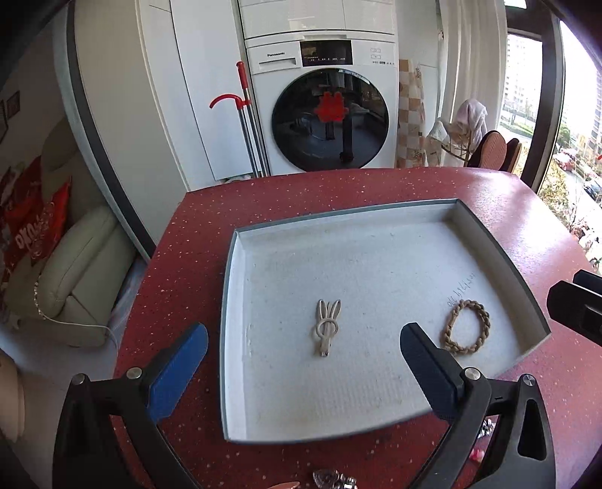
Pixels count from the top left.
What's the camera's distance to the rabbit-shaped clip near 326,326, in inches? 7.6in
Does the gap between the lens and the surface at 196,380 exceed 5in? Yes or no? yes
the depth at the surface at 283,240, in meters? 0.266m
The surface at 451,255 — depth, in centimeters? 23.3cm
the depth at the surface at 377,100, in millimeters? 767mm
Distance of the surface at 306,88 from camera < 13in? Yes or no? no
